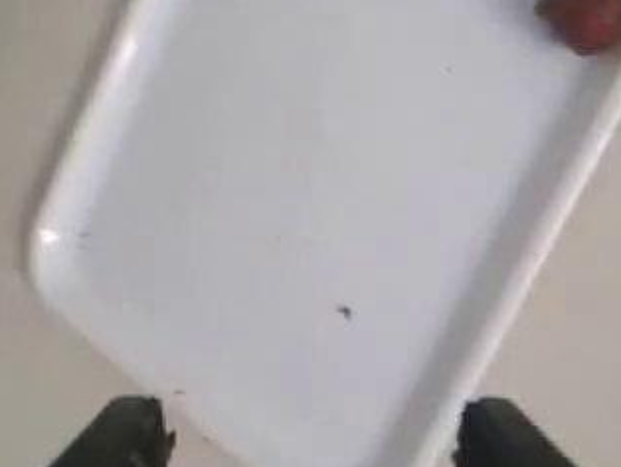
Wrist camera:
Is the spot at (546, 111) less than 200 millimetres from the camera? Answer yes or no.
no
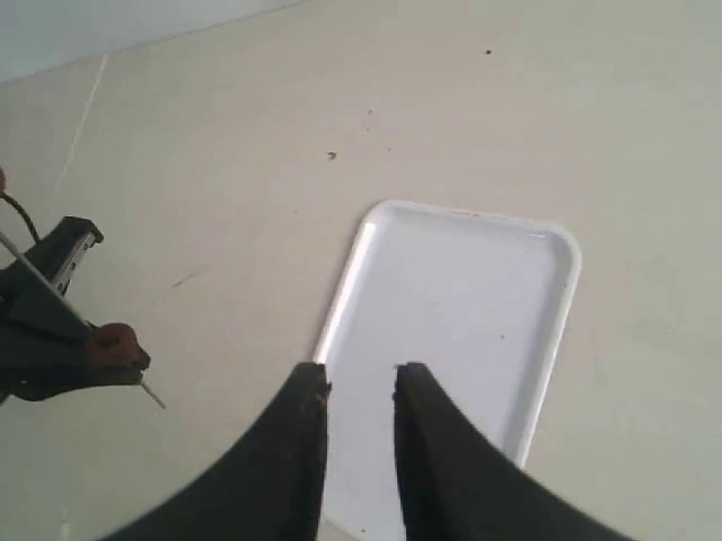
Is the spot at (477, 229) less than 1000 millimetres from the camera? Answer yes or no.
yes
